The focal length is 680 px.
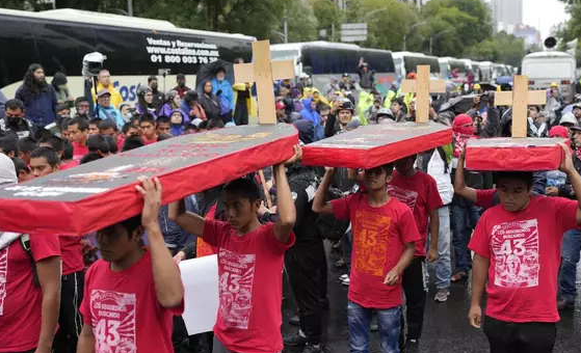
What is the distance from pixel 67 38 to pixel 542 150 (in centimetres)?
1408

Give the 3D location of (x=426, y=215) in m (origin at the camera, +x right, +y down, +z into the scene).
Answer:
(1.10, 0.32, 5.52)

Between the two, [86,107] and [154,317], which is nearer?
[154,317]

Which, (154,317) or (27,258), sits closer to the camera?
(154,317)

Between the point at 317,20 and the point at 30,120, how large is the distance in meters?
48.7

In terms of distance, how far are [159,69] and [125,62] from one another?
130 cm

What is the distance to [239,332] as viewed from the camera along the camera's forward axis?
3649 mm

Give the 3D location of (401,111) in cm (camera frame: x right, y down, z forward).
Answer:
(235, -137, 1438)

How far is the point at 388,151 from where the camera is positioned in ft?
12.9

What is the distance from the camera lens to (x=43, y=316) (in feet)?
11.3

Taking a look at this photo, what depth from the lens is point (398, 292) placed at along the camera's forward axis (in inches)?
178

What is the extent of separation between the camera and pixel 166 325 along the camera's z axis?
3.07 m

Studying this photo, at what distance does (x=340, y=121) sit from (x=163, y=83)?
364 inches

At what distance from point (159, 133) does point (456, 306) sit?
4.15m

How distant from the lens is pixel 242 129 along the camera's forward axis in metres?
3.75

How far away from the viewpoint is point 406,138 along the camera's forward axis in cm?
418

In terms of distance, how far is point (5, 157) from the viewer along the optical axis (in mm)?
3723

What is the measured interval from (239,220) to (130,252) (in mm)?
755

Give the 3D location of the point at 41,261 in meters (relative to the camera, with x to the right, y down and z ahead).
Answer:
(-1.25, 0.43, 3.45)

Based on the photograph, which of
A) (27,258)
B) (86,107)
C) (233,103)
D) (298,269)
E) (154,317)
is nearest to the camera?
(154,317)

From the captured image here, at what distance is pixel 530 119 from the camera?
881cm

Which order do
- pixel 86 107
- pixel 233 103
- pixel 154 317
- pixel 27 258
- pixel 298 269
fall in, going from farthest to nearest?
pixel 233 103
pixel 86 107
pixel 298 269
pixel 27 258
pixel 154 317

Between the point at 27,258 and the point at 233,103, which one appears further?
the point at 233,103
